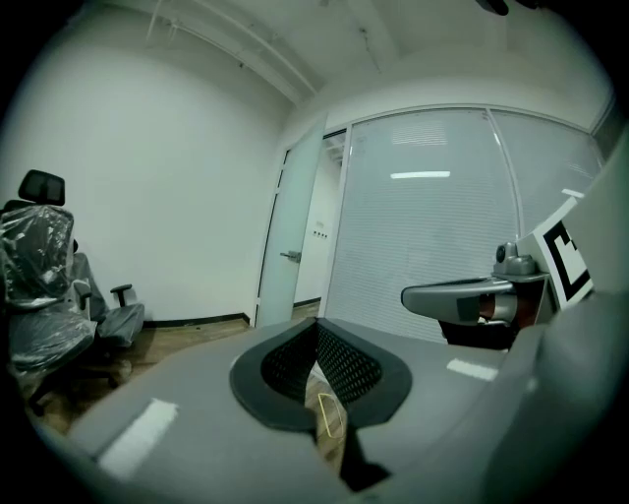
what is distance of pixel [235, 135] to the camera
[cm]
Around 122.7 centimeters.
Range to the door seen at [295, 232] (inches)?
Around 40.3 inches.
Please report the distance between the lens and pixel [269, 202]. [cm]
Around 162.4 centimeters.
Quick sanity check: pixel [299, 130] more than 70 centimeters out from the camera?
Yes.
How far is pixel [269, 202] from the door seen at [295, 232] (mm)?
Around 835 millimeters.
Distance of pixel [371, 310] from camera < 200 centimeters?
Yes.
